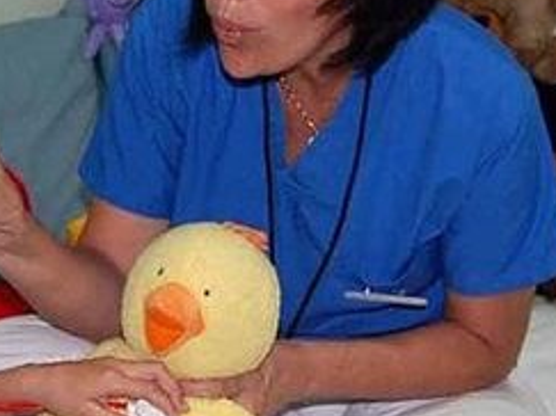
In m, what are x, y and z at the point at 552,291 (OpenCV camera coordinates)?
(0.36, 0.11, 2.07)

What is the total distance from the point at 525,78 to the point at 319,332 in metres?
0.32

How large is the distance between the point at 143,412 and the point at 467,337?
343 millimetres

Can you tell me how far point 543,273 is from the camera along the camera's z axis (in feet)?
4.63

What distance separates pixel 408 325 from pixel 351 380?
14 cm

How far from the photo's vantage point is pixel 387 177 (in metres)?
1.40

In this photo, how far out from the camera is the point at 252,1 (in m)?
1.28

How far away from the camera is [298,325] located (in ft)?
4.84

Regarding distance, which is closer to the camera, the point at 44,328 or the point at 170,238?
the point at 170,238

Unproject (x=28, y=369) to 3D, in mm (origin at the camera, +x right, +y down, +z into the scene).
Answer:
(-209, 135, 1269)

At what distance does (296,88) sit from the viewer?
144 centimetres

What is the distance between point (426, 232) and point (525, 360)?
54 cm

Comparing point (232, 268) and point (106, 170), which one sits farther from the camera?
point (106, 170)

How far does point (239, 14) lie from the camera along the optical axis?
128cm

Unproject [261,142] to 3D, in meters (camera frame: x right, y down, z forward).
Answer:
(-0.02, -0.06, 1.44)

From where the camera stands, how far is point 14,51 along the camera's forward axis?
1982 millimetres

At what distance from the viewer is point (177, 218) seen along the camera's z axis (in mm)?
1507

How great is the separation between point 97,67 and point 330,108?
2.43 ft

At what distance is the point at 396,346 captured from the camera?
139 centimetres

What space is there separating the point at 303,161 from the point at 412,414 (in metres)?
0.25
